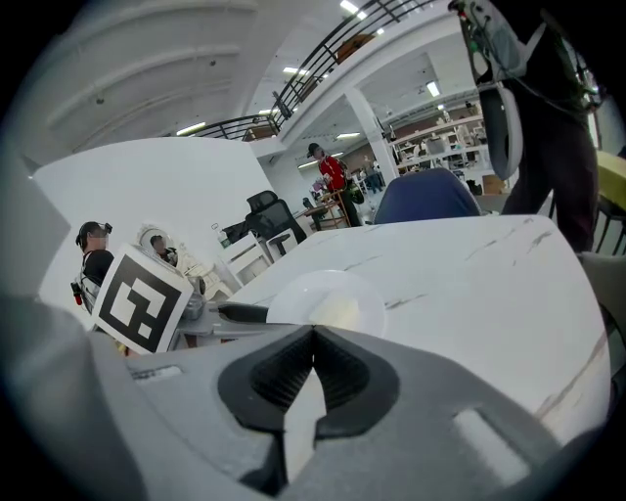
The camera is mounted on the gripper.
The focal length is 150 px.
the surface at [230, 195] or the surface at [378, 145] farther away: the surface at [378, 145]
the surface at [208, 259] or the surface at [295, 205] farther away: the surface at [295, 205]
the surface at [318, 223] or the surface at [221, 256] farther away: the surface at [318, 223]
distance from camera to the surface at [202, 146]: 1.40 meters
Euclidean distance the surface at [202, 146] to the surface at [295, 205]: 3.23 meters
